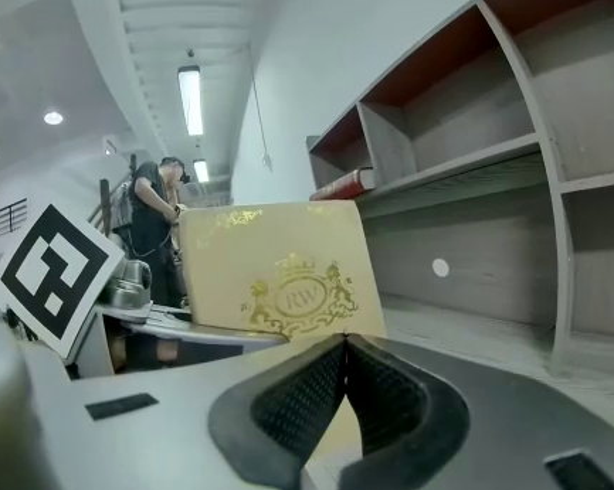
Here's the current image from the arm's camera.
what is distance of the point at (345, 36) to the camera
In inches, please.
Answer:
21.6
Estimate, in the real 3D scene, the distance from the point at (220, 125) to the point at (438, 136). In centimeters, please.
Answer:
313.8
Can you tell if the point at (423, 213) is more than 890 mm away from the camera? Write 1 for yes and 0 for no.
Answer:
0
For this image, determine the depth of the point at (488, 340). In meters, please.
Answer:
0.304
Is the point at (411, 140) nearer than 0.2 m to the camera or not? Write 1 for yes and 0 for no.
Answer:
0
